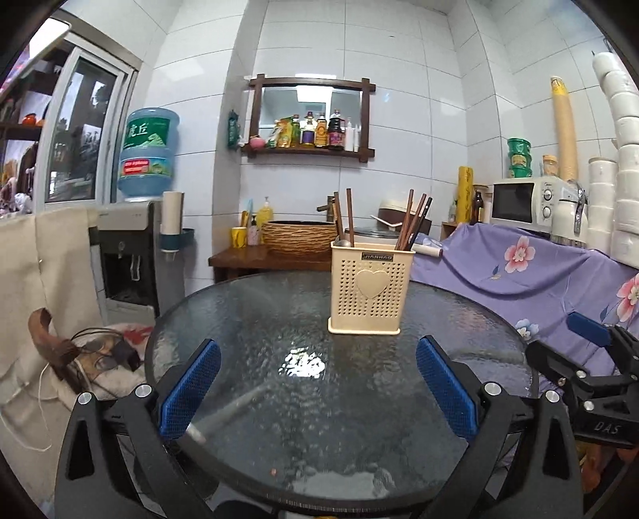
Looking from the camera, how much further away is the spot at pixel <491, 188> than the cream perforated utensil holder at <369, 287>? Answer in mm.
Approx. 663 mm

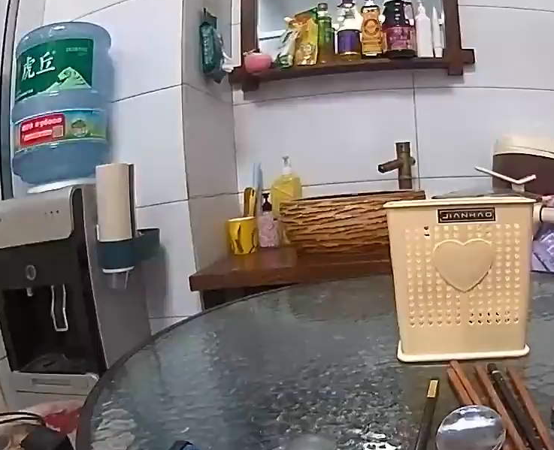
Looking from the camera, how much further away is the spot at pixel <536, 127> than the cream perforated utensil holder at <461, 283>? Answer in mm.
Approx. 915 mm

